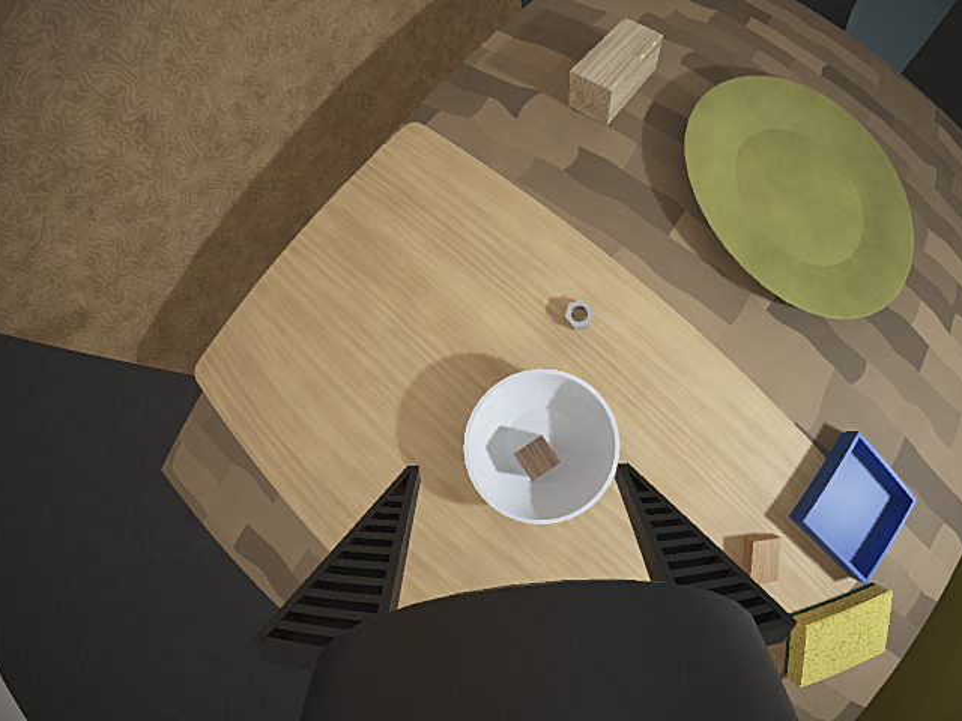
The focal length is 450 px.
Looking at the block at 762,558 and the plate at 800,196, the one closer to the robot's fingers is the block.
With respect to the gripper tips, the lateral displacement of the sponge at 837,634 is 273 mm right.
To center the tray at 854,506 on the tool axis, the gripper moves 299 mm right and 136 mm down.
